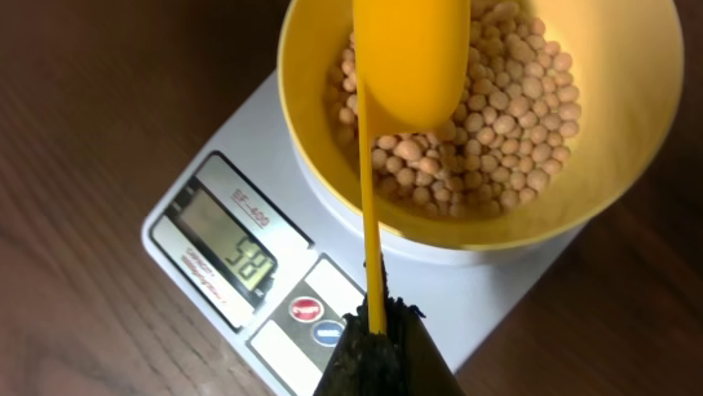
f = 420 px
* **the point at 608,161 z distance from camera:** 0.127 m
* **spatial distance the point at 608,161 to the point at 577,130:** 0.028 m
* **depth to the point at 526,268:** 0.167 m
